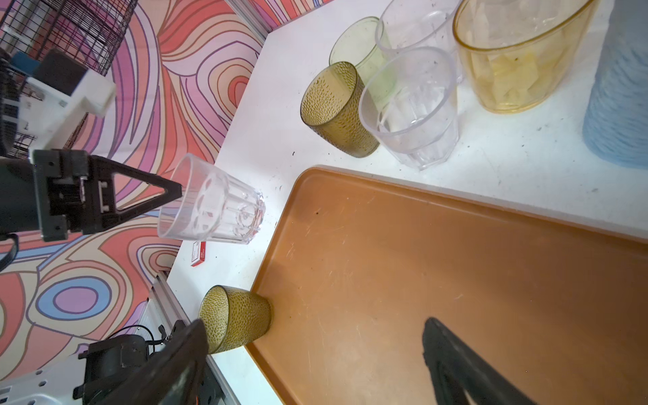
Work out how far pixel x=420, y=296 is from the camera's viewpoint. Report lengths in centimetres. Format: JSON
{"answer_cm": 21.9}
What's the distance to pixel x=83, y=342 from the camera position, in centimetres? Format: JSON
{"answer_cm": 54.0}
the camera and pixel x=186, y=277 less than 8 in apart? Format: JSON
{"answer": false}
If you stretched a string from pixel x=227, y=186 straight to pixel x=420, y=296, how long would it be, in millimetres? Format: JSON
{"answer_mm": 226}
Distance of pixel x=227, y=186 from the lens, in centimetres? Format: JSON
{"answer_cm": 25.3}
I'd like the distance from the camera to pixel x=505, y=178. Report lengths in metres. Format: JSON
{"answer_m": 0.209}
